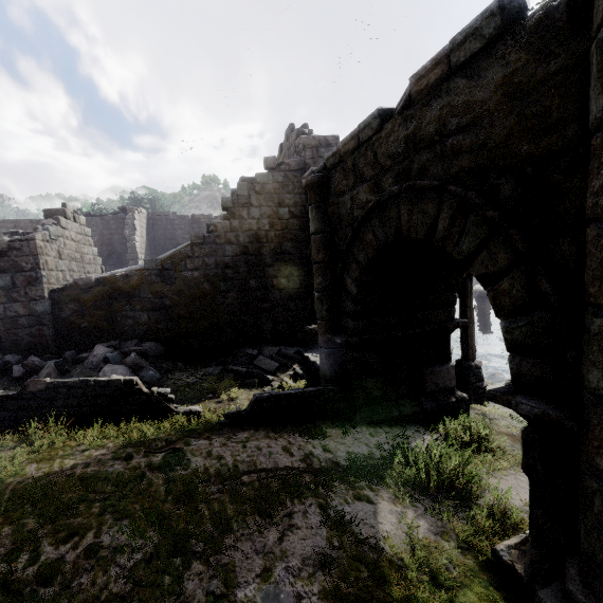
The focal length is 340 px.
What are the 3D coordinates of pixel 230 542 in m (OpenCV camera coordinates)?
(-0.75, 2.55, 3.54)

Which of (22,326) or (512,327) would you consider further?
(22,326)

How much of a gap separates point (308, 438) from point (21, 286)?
32.0ft

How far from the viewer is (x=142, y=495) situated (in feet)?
13.8

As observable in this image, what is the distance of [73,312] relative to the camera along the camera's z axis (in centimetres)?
1079

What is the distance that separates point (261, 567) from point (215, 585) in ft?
1.48

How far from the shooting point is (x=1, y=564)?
3165 mm

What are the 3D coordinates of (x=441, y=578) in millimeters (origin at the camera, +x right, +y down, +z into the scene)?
(1429, 2811, 3348)

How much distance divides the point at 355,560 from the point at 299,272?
9.76m

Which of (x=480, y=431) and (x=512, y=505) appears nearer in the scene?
(x=512, y=505)

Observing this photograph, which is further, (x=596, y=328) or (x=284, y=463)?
(x=284, y=463)

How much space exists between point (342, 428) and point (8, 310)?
1029 centimetres

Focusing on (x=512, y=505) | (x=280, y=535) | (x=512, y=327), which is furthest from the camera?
(x=512, y=505)

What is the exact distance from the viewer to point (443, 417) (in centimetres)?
751

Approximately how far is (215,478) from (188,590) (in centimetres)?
171

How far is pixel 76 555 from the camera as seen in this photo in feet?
10.8

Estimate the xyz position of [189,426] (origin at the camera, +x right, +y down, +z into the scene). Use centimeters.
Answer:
(-206, 232, 624)

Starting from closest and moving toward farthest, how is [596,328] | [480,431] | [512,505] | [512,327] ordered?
[596,328]
[512,327]
[512,505]
[480,431]

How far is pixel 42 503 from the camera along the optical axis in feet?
13.2

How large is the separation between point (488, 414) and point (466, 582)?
568 cm

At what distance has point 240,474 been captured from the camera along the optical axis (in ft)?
15.8

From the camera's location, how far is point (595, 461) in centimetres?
249

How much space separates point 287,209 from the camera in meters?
12.0
